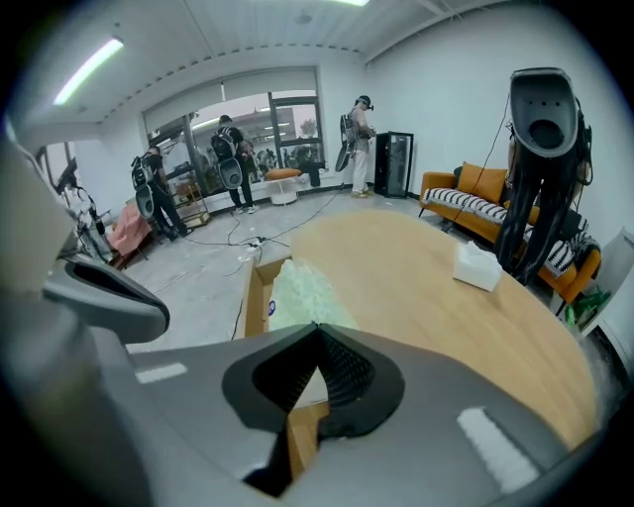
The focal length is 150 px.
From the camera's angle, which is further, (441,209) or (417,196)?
(417,196)

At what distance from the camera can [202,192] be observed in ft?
7.895

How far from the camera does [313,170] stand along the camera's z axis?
2546 mm

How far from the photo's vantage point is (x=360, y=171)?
2009 mm

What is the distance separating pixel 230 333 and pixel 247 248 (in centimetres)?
85.5

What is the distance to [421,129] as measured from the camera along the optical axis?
1458mm

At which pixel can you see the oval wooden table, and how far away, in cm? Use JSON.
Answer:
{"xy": [436, 297], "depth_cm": 22.7}

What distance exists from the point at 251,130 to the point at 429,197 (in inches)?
116.50

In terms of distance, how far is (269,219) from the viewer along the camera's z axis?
188.9 centimetres

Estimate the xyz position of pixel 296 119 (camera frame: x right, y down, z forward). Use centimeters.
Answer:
(-42.2, -242.1, 219.1)

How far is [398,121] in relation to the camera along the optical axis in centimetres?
172.4

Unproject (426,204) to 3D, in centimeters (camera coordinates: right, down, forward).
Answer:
(106.9, -47.5, 128.1)

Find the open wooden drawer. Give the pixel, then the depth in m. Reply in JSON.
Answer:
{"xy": [260, 297], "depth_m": 0.404}

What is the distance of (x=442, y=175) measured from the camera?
1199 mm

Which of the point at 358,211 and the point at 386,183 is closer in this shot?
the point at 358,211

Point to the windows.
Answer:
[260,125]

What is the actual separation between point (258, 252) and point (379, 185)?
219.7 centimetres

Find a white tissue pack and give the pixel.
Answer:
[478,264]

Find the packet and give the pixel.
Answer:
(302, 289)

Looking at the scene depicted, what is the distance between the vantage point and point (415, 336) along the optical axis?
0.181 metres

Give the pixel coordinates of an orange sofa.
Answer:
(480, 194)

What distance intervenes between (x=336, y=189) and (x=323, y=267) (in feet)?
9.278
